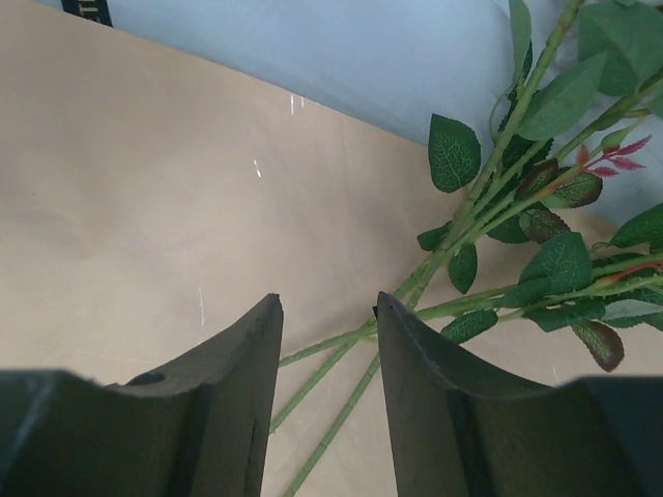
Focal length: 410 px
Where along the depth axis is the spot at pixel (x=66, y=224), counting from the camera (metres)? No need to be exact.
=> Depth: 0.25 metres.
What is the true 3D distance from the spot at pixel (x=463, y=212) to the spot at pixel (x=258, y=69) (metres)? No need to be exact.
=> They're about 0.14 metres apart.
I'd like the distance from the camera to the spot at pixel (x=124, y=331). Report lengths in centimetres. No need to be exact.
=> Maybe 26 centimetres.
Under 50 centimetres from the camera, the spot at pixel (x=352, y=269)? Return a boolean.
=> True
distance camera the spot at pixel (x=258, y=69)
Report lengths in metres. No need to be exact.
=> Its depth is about 0.23 metres.
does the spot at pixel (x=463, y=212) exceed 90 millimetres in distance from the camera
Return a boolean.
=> True
